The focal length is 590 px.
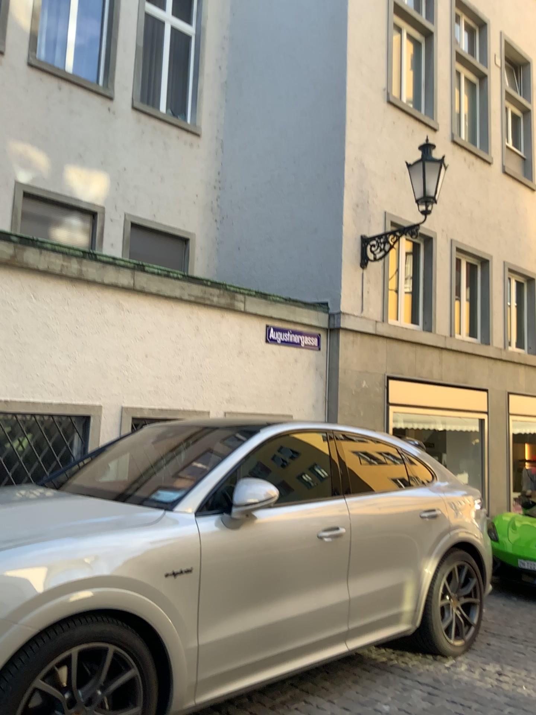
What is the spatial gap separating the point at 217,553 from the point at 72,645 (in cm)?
78

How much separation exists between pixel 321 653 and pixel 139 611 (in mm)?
1280

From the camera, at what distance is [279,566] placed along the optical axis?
315 centimetres

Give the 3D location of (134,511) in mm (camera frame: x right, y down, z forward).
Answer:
(-652, 791, 2912)

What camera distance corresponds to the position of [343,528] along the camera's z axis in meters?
3.53

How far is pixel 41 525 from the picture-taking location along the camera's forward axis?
2.65 m

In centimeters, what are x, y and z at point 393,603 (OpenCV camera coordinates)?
(81, 162, 380)

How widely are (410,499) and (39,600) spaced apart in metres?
2.58

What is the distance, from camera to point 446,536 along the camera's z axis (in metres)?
4.26

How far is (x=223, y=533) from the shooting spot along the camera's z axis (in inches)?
116

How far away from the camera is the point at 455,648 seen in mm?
4188

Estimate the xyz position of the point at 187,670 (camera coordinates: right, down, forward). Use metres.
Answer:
(-0.36, 1.45, 2.69)

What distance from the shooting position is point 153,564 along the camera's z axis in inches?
104

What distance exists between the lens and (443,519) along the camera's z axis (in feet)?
13.9

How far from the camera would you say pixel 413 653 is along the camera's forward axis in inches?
164
